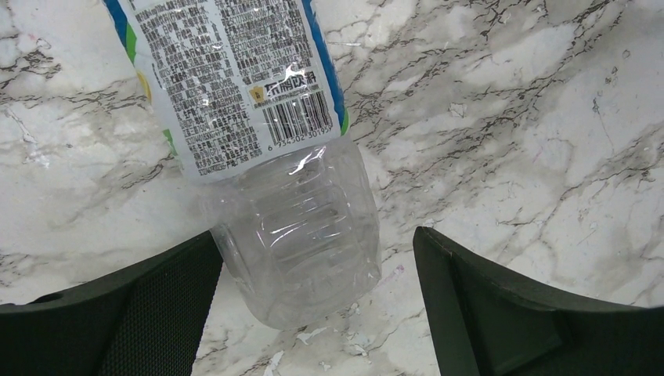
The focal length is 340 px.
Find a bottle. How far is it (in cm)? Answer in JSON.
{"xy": [229, 56], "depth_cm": 10.1}
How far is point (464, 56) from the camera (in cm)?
18.6
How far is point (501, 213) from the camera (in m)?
0.216
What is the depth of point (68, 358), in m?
0.061
